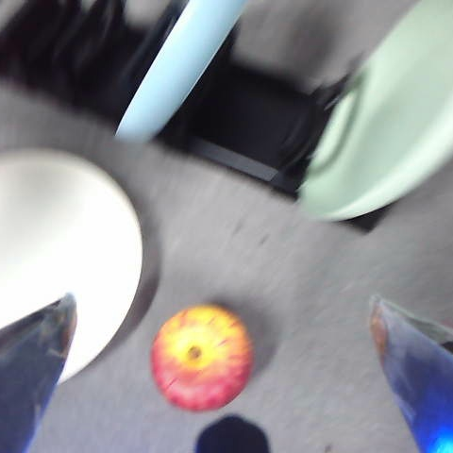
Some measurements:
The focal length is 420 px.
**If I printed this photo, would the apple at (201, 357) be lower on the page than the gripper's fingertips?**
yes

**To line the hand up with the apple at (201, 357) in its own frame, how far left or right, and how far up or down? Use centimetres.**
left: 1.5 centimetres, then down: 10.9 centimetres

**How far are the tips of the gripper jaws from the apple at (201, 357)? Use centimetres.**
about 15.9 centimetres

